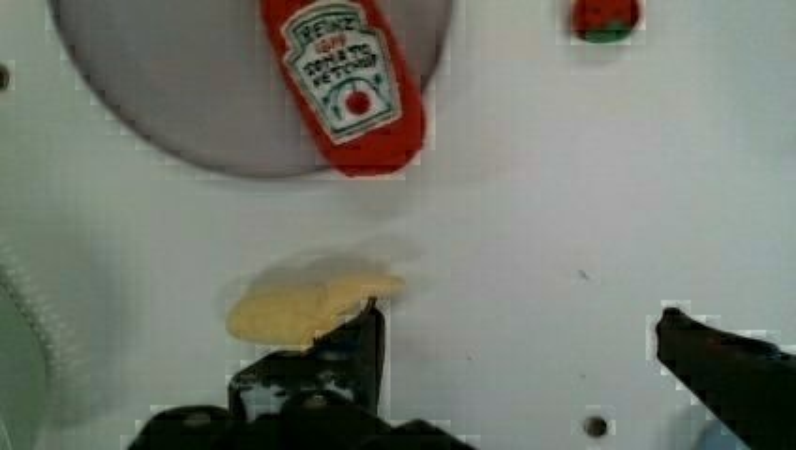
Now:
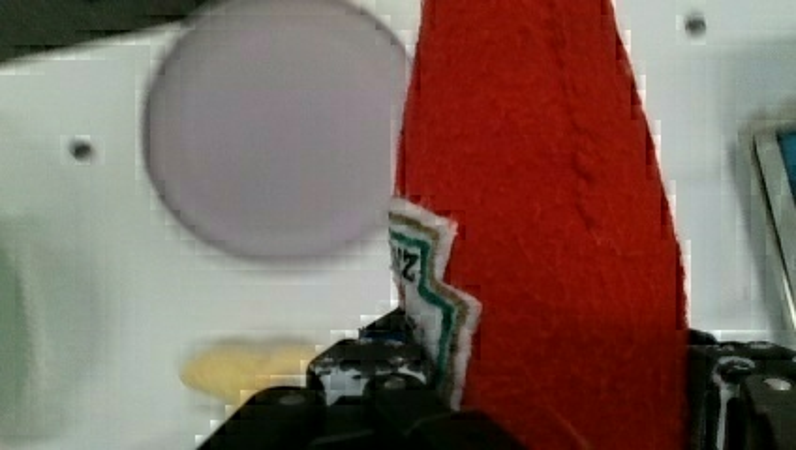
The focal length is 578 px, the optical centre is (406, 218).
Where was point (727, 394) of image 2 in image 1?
on the gripper
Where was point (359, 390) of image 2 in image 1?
on the gripper
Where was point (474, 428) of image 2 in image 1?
on the gripper
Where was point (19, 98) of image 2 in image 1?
out of view
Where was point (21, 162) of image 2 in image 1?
out of view
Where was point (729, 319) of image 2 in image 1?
out of view
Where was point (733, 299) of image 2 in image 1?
out of view
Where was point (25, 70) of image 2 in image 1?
out of view
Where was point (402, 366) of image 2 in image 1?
on the gripper
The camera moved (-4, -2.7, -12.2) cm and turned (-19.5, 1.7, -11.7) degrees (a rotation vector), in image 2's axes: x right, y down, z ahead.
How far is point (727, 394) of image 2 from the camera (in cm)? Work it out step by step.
Match in image 1: it moves with the camera, so can't triangulate
Depth by eye ~ 11.5 cm
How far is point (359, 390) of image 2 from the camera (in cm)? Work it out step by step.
Match in image 1: it moves with the camera, so can't triangulate
Depth by eye ~ 10.9 cm
